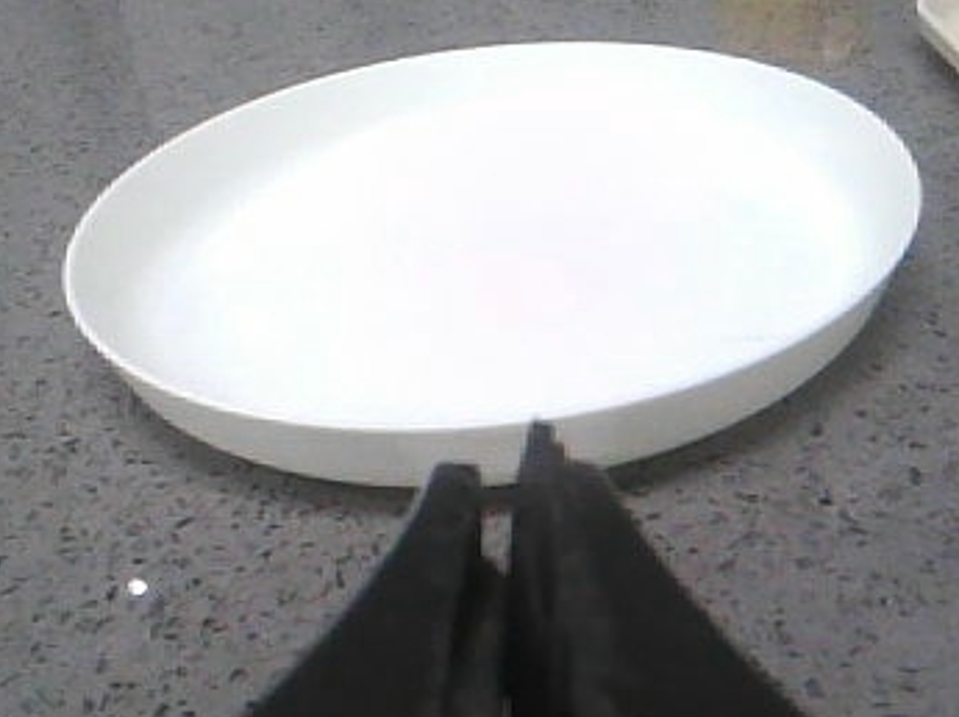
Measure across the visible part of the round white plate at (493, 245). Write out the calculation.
Actual span ≈ 16.9 cm
Opposite edges: (76, 325), (920, 201)
Apparent span = √((920 − 76)² + (325 − 201)²) = 853 px
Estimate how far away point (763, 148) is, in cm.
34.1
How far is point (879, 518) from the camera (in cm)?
22.4
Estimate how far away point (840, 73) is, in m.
0.406
